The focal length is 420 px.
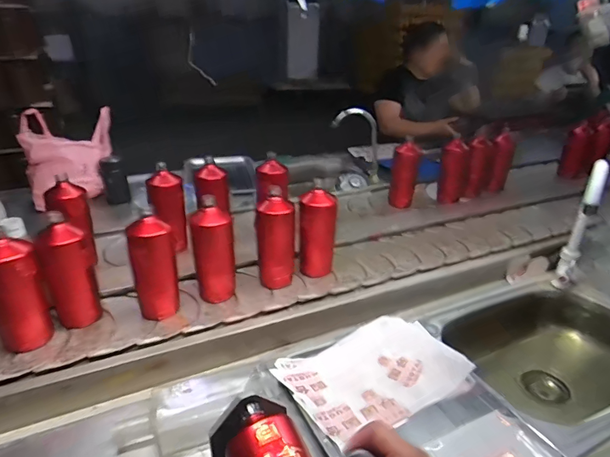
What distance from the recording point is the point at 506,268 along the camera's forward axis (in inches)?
41.81

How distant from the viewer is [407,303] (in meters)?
1.07

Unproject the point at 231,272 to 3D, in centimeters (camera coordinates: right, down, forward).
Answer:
(-14.5, 8.7, 84.2)

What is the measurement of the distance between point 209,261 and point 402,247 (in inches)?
19.42

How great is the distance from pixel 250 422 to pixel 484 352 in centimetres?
73.1

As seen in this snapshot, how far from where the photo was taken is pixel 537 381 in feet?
2.66

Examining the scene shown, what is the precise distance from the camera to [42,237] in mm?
705

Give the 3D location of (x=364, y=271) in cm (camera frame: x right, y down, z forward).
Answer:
(13.6, 9.8, 96.7)

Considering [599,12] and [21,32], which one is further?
[21,32]

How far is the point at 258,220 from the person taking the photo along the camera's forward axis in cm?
86.5

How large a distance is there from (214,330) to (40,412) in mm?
285

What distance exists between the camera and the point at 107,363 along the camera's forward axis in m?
0.69

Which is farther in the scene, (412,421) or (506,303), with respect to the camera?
(506,303)

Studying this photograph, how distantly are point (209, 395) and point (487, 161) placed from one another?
101.9 centimetres

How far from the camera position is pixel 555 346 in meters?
0.92

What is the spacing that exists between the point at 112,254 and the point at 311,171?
3.096 feet

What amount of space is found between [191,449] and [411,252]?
2.232 feet

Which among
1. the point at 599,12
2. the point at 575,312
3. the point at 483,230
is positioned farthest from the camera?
the point at 599,12

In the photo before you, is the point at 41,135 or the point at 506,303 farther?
the point at 41,135

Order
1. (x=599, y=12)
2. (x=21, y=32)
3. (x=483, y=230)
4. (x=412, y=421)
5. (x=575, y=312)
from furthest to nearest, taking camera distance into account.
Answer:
1. (x=21, y=32)
2. (x=599, y=12)
3. (x=483, y=230)
4. (x=575, y=312)
5. (x=412, y=421)

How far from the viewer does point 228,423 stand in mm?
495

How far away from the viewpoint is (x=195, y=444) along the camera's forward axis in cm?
57.6

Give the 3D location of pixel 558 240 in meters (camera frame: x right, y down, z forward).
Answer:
(0.645, 0.031, 1.077)
